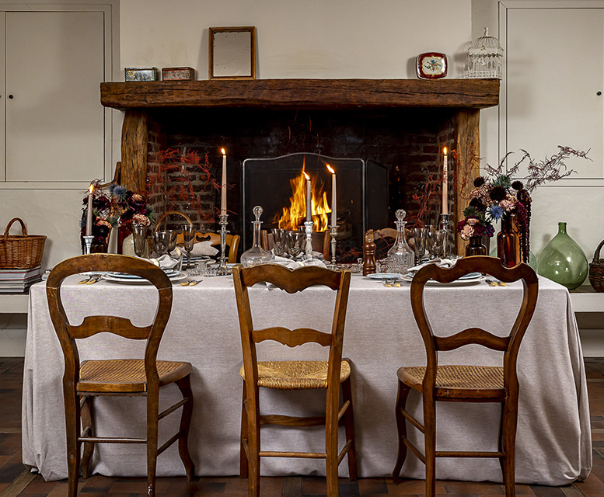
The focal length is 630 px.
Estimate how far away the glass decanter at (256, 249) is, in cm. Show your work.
Edge pixels: (254, 206), (265, 263)
Actual size ~ 23.4 cm
Apparent size = sqrt((265 - 254)**2 + (263 - 206)**2) = 58 px
Distance from the camera = focal length * actual size / apparent size = 630 * 23.4 / 58 = 254.2 cm
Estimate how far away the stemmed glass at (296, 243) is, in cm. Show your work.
Edge pixels: (295, 230), (295, 260)
Actual size ~ 12.3 cm
Apparent size = 260 - 230 = 30 px
Distance from the camera = focal length * actual size / apparent size = 630 * 12.3 / 30 = 258.3 cm
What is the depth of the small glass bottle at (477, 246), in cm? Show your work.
Edge pixels: (465, 247), (487, 247)
Actual size ~ 9.3 cm
Apparent size = 487 - 465 = 22 px
Distance from the camera = focal length * actual size / apparent size = 630 * 9.3 / 22 = 266.3 cm
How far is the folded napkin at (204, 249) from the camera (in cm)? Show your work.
Edge pixels: (190, 251), (218, 251)
Actual size ~ 14.2 cm
Apparent size = 218 - 190 = 28 px
Distance from the camera = focal length * actual size / apparent size = 630 * 14.2 / 28 = 319.5 cm
